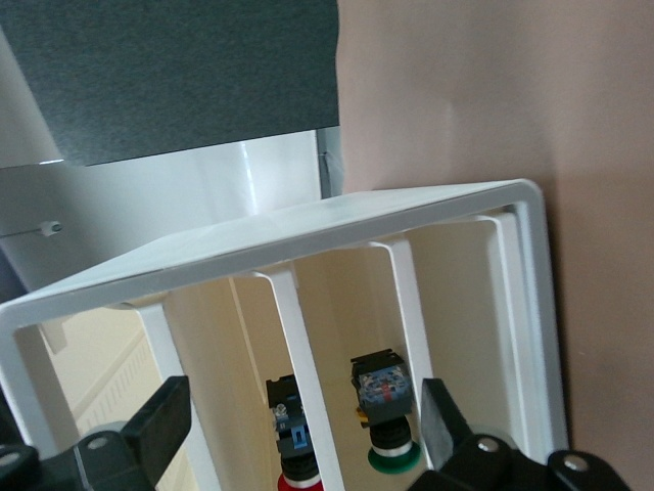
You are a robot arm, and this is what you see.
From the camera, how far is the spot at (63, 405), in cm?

20.3 cm

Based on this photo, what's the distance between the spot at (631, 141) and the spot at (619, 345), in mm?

103 mm

